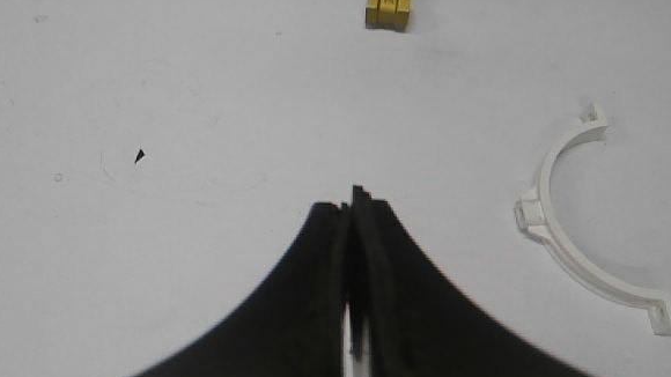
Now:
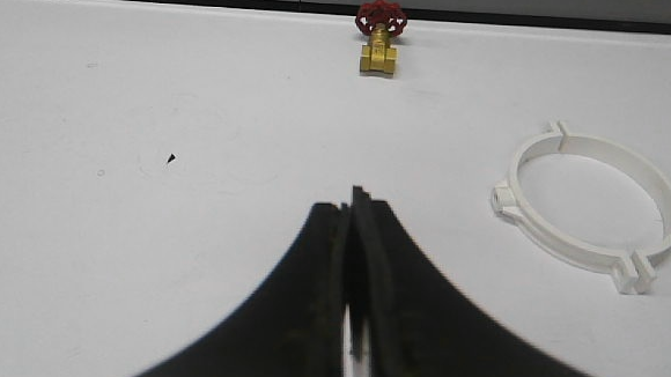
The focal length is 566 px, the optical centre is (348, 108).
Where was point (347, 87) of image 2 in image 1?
[351, 46]
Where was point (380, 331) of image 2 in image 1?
on the gripper
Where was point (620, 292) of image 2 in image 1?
[657, 333]
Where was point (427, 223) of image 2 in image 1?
[439, 243]
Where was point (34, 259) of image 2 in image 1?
out of view
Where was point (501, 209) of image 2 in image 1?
[526, 228]
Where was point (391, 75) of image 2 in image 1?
[404, 29]
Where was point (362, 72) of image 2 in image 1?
[369, 25]
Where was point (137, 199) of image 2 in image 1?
[102, 214]
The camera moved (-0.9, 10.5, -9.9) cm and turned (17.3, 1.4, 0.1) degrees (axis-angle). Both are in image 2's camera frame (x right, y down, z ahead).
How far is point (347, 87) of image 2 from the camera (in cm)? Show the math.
In image 1: (351, 46)
Lens distortion: small
Corrected for the turn = (351, 46) rotated by (-17.3, -1.4, -0.1) degrees = (337, 219)
Shift in y = 219 - 87 = 132 px
Pixels from centre = 219 - 108 = 111 px
Depth = (focal length * move down - pixels from centre * move ahead) / shift = (566 * 10.5 - 111 * (-9.9)) / 132 = (5943 - (-1098.9)) / 132 = 7041.9 / 132 = 53.3 cm
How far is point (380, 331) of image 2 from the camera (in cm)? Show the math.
In image 1: it moves with the camera, so can't triangulate
Estimated depth ≈ 7.5 cm
